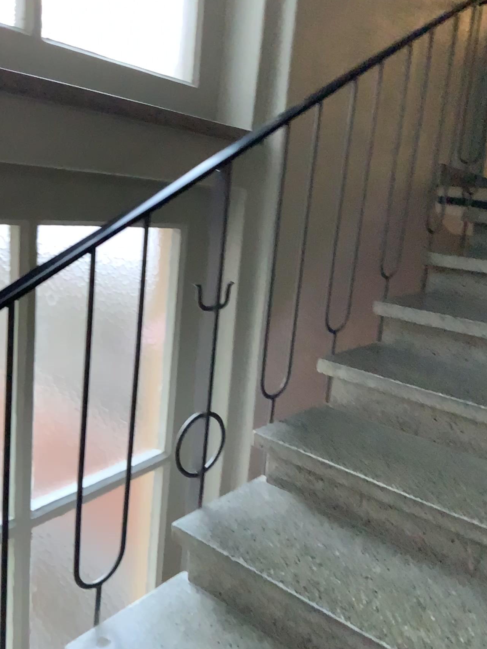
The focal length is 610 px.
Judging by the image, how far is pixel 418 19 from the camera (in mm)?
2711

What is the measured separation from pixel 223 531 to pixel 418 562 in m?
0.47

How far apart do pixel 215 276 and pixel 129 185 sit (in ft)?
1.56

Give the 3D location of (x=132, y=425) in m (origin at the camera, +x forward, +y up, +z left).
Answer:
(1.44, -0.24, 0.26)

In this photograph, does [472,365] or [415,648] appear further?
[472,365]

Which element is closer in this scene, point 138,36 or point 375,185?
point 138,36

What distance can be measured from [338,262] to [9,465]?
1.45 metres

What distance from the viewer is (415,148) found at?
262 cm

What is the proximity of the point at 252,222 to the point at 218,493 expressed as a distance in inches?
38.4

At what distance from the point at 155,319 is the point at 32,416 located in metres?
0.55

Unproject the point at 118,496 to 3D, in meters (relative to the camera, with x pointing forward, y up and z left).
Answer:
(1.49, -0.42, 0.30)

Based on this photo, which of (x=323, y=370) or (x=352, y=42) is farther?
(x=352, y=42)

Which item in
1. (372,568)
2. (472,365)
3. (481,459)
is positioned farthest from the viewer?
(472,365)

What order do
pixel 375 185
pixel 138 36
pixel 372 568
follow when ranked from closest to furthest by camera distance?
pixel 372 568 < pixel 138 36 < pixel 375 185

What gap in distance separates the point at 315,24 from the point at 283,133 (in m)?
0.38

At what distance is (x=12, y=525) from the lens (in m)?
1.60

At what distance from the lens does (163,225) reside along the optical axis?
79.2 inches

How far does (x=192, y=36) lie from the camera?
2004 millimetres

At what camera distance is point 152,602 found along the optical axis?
1.50 meters

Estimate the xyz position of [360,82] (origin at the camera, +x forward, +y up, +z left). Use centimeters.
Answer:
(244, 98, -47)

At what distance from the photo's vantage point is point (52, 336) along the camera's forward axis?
5.53ft

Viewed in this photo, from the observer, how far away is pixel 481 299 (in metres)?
2.17

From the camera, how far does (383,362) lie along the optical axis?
2014mm
